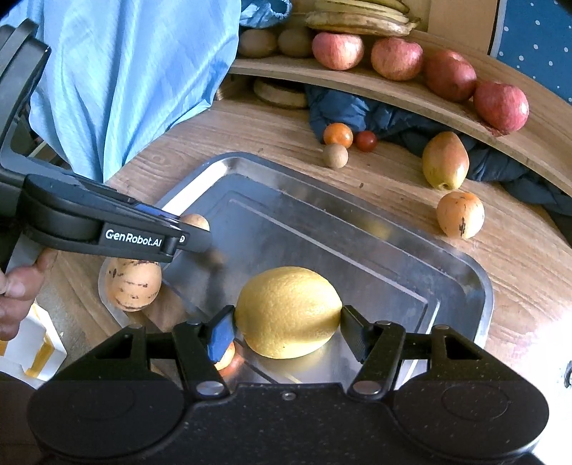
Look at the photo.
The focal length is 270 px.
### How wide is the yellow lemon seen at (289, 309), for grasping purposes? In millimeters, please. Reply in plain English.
For the yellow lemon seen at (289, 309), the width is 52 mm.

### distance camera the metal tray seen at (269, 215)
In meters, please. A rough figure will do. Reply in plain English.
The distance from the camera to the metal tray seen at (269, 215) is 0.25 m.

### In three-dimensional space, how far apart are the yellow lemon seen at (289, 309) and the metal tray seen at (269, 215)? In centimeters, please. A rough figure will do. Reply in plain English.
The distance of the yellow lemon seen at (289, 309) from the metal tray seen at (269, 215) is about 14 cm.

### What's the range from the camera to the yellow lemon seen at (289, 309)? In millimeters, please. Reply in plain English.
The camera sees the yellow lemon seen at (289, 309) at a depth of 123 mm.

